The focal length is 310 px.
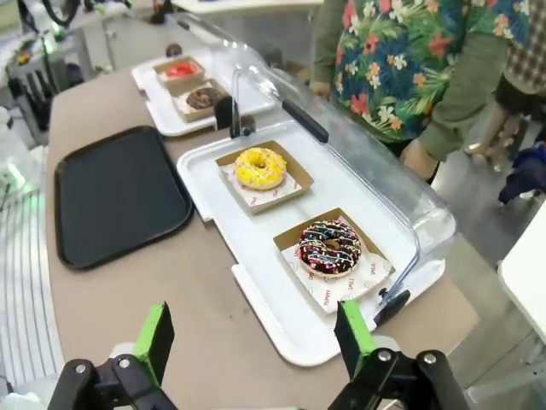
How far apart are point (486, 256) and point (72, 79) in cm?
331.8

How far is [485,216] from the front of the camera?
1.618 metres

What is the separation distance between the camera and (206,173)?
0.572m

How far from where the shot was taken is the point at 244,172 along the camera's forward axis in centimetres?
53.2

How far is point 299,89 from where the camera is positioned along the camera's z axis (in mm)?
461

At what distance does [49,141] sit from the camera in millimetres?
670

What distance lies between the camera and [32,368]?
1.403 ft

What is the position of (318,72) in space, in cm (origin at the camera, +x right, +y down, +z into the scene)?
(13.2, -40.7, 84.0)

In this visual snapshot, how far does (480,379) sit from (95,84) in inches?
72.69

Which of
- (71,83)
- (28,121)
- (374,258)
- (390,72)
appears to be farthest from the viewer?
(71,83)

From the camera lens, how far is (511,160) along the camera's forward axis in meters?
1.942

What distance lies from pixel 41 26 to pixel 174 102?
6.739 feet

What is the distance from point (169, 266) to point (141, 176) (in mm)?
222

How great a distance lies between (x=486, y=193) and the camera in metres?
1.746

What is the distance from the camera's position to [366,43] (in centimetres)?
61.4

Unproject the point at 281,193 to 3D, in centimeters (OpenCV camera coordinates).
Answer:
(1.3, -3.1, 53.8)

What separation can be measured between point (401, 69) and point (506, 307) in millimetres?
1286

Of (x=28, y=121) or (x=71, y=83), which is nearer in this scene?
(x=28, y=121)

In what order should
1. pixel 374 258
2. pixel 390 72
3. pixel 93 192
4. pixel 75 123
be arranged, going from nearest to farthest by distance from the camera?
pixel 374 258
pixel 93 192
pixel 390 72
pixel 75 123

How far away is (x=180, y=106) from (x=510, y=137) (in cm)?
222.9

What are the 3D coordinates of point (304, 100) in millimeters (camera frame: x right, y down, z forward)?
(46, -163, 434)

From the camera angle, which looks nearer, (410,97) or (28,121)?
(410,97)

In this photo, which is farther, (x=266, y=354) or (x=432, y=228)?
(x=266, y=354)
